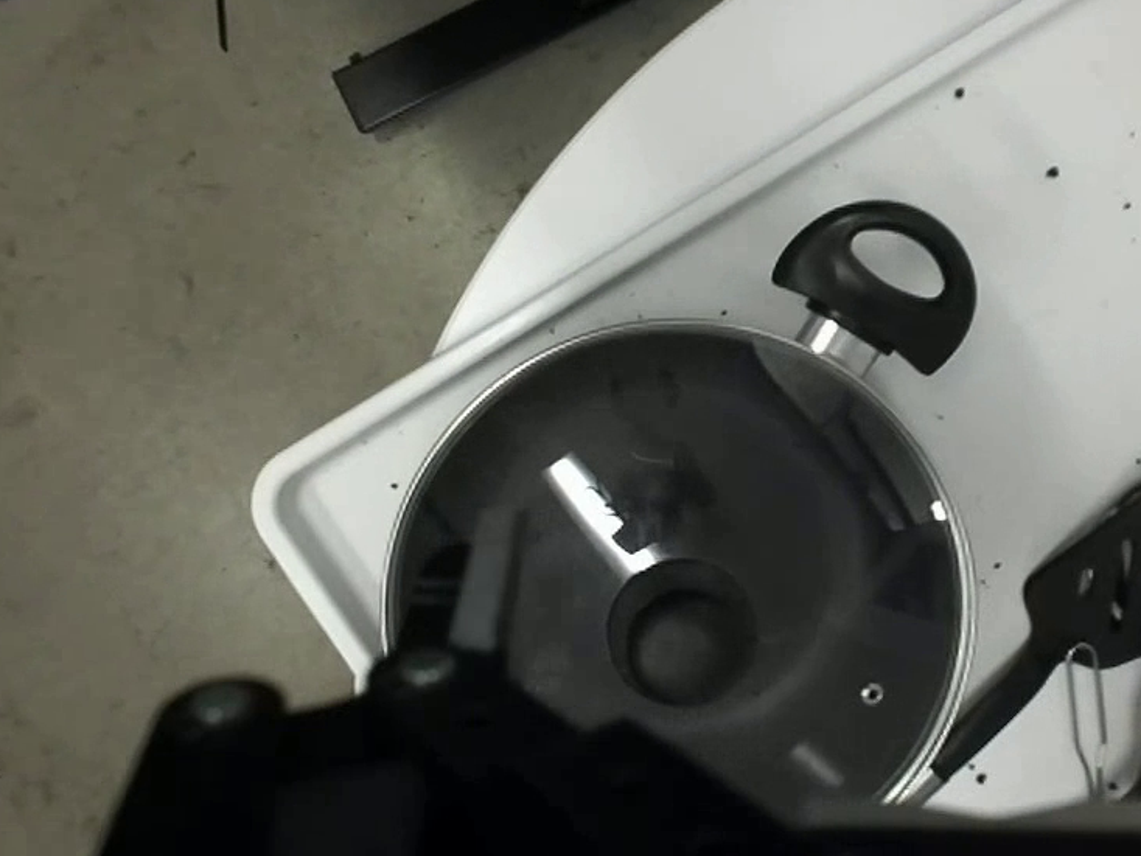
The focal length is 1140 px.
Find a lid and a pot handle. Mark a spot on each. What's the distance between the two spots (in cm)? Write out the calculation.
Lid: pixel (681, 488), depth ≈ 51.5 cm
Pot handle: pixel (916, 325), depth ≈ 47.7 cm
Difference across the image ≈ 11.9 cm
Depth difference = 51.5 - 47.7 = 3.8 cm
Straight-line distance = sqrt(difference across the image^2 + depth difference^2) = sqrt(11.9^2 + 3.8^2) = 12.5 cm
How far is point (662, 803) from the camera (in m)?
0.090
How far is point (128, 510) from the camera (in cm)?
142.8
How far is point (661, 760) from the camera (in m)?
0.096
